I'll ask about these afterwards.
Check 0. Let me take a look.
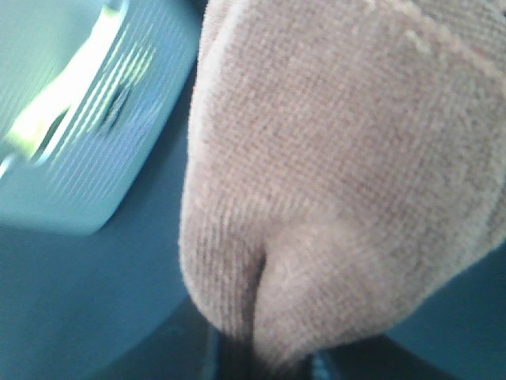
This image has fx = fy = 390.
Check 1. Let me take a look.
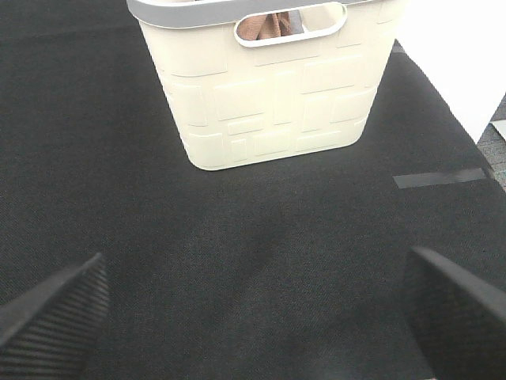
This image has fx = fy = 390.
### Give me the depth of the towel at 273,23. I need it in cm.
approx. 49.1 centimeters

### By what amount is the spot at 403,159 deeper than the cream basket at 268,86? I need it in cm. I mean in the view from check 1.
approx. 10.1 centimeters

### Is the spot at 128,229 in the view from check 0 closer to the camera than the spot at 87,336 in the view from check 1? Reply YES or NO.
NO

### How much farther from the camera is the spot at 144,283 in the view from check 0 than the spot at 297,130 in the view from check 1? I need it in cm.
10.6 centimeters

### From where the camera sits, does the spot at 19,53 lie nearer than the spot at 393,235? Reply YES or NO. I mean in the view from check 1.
NO

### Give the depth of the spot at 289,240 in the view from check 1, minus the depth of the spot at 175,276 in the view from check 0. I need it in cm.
-12.1 centimeters

